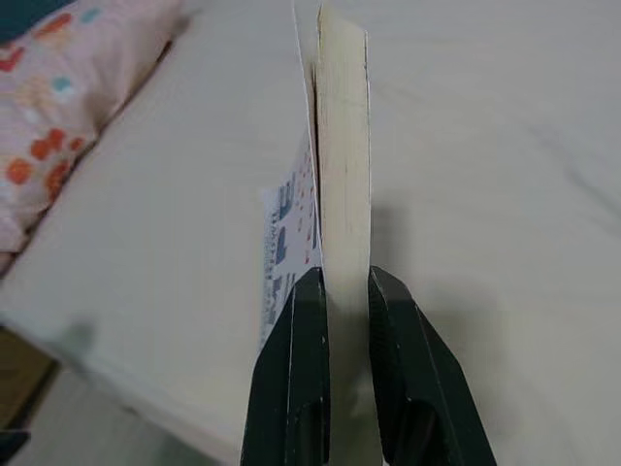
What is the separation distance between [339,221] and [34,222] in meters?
0.668

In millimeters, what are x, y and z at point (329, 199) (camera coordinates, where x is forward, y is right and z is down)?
(105, 5, -8)

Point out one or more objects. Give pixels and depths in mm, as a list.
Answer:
- page block (345, 164): 109 mm

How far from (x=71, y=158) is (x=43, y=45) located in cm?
19.9

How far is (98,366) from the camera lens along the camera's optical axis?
39.7 centimetres

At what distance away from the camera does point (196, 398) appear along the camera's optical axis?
13.28 inches

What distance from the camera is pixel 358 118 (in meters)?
0.115

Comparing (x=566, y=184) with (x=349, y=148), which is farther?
(x=566, y=184)

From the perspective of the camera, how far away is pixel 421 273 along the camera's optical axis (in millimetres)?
329

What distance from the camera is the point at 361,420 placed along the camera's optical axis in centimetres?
9.4

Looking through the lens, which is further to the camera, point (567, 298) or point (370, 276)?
point (567, 298)

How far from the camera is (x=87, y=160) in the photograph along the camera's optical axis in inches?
25.68

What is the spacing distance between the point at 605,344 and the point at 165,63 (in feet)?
2.618

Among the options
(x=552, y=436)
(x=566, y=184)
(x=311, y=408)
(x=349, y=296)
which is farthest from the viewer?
(x=566, y=184)

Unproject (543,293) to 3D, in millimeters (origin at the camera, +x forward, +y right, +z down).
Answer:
(277, 165, 46)

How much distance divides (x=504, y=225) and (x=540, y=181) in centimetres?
6.1

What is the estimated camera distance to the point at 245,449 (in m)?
0.061

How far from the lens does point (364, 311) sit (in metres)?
0.098
